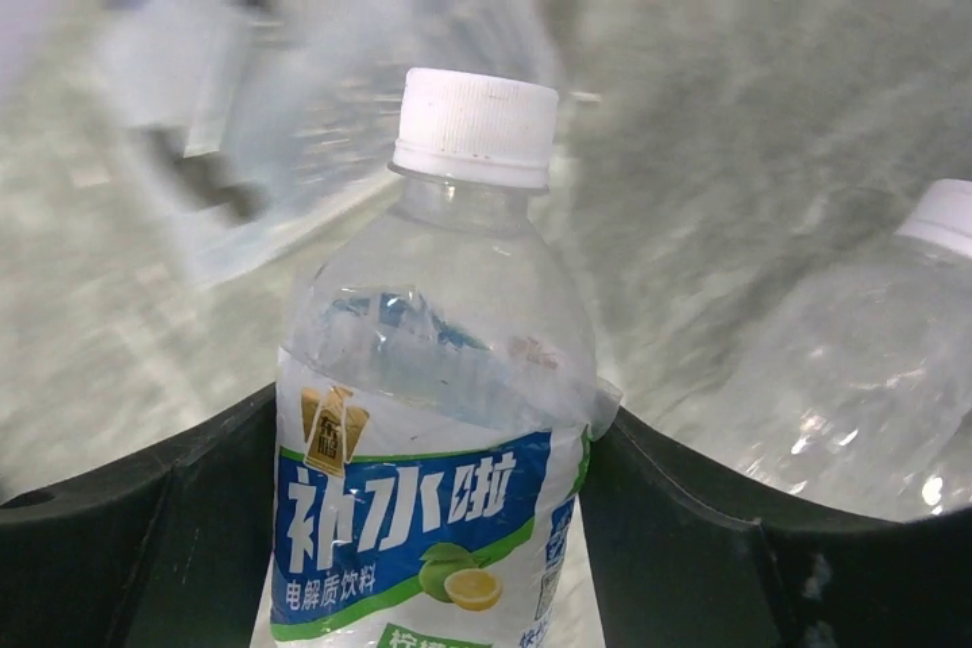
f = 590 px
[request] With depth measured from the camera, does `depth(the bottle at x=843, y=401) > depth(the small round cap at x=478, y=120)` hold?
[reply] yes
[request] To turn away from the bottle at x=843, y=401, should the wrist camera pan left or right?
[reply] left
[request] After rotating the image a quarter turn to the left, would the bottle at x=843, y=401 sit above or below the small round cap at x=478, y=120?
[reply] above
